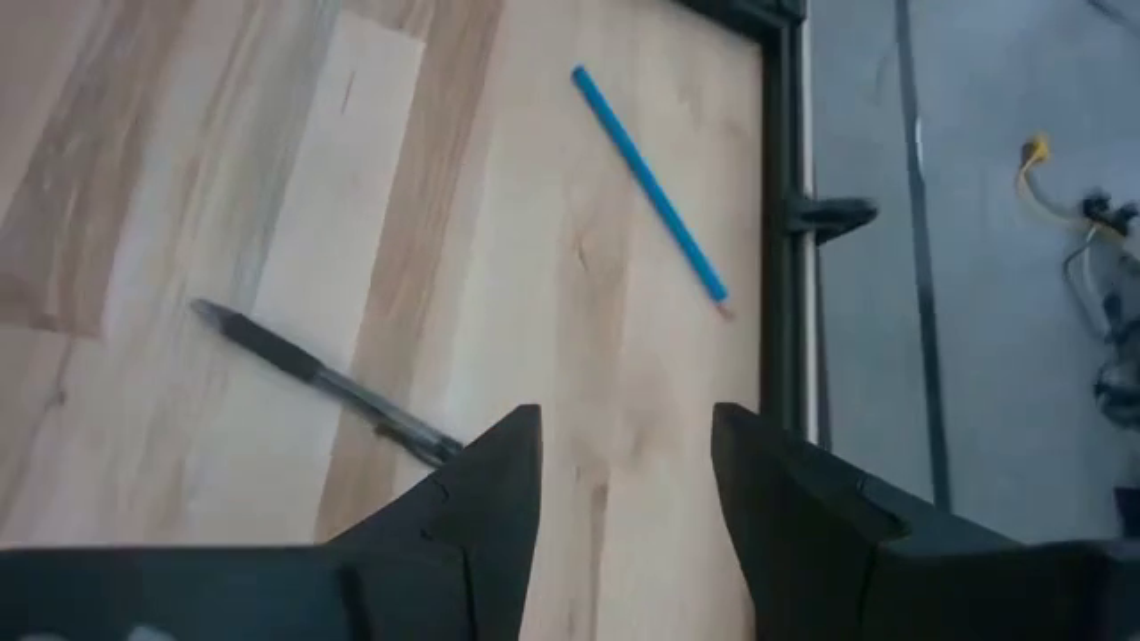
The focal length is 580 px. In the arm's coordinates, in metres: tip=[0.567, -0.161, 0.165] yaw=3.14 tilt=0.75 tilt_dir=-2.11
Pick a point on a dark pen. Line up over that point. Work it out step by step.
Dark pen: pixel (424, 442)
Where the gripper would land: (431, 455)
Error right in the image ≈ -0.004 m
Error up in the image ≈ 0.005 m
Image right, in the arm's axes = (cos(yaw), sin(yaw)) = (cos(3.14), sin(3.14)) = (-1.000, 0.002)
Image up, in the arm's axes = (-sin(yaw), cos(yaw)) = (-0.002, -1.000)
Move = error right × image right + error up × image up = -0.004 × (-1.000, 0.002) + 0.005 × (-0.002, -1.000) = (0.004, -0.005) m
New position = tip + move = (0.567, -0.161) + (0.004, -0.005) = (0.571, -0.166) m
Length of the move = √(0.004² + (-0.005)²) = 0.006 m
Lined up already (within 0.02 m)? 0.006 < 0.02, so yes
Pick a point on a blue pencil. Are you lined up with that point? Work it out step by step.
Blue pencil: pixel (718, 292)
Where the gripper would land: (431, 455)
Error right in the image ≈ 0.160 m
Error up in the image ≈ 0.096 m
Image right, in the arm's axes = (cos(yaw), sin(yaw)) = (cos(3.14), sin(3.14)) = (-1.000, 0.002)
Image up, in the arm's axes = (-sin(yaw), cos(yaw)) = (-0.002, -1.000)
Move = error right × image right + error up × image up = 0.160 × (-1.000, 0.002) + 0.096 × (-0.002, -1.000) = (-0.160, -0.096) m
New position = tip + move = (0.567, -0.161) + (-0.160, -0.096) = (0.407, -0.257) m
Length of the move = √((-0.160)² + (-0.096)²) = 0.187 m
Lined up (within 0.02 m)? 0.187 ≥ 0.02, so no
